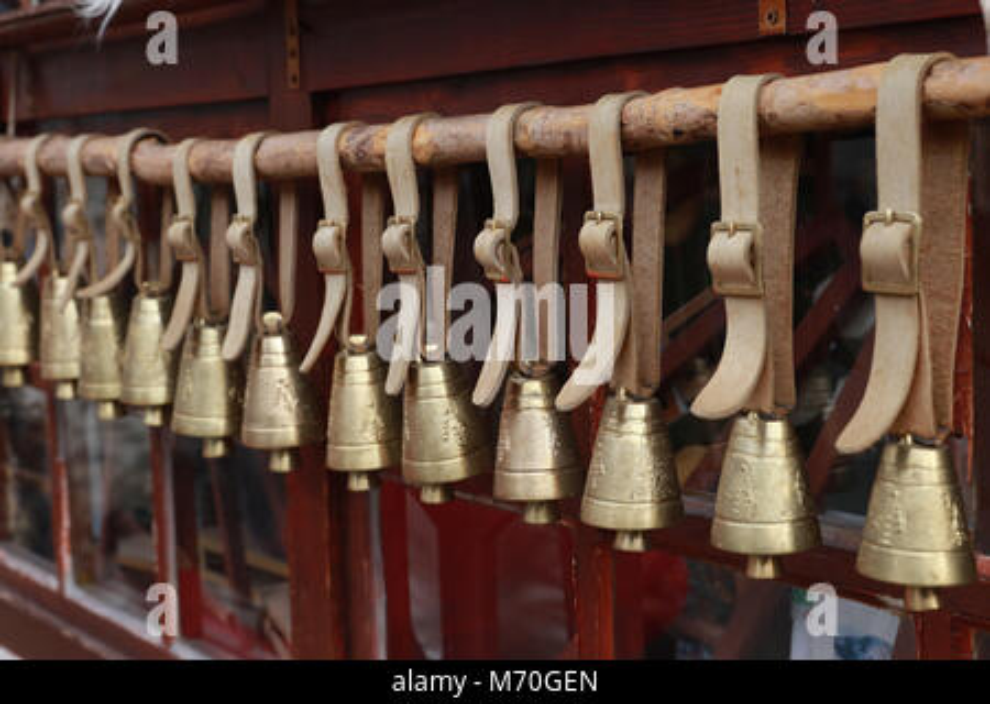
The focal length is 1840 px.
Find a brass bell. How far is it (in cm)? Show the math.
Location: (916, 524)
Endpoints: (909, 438), (922, 610)
Span in the image = √((922 − 909)² + (610 − 438)²) = 172 px
Physical span ≈ 10.4 cm
Distance from the camera = focal length × physical span ÷ span in the image = 1840 × 10.4 ÷ 172 = 111.3 cm
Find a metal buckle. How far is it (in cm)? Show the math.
Location: (914, 251)
Endpoints: (894, 210), (896, 293)
Span in the image = √((896 − 894)² + (293 − 210)²) = 83 px
Physical span ≈ 5.0 cm
Distance from the camera = focal length × physical span ÷ span in the image = 1840 × 5.0 ÷ 83 = 110.8 cm
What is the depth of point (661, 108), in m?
1.218
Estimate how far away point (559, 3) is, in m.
1.406
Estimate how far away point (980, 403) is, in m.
1.246
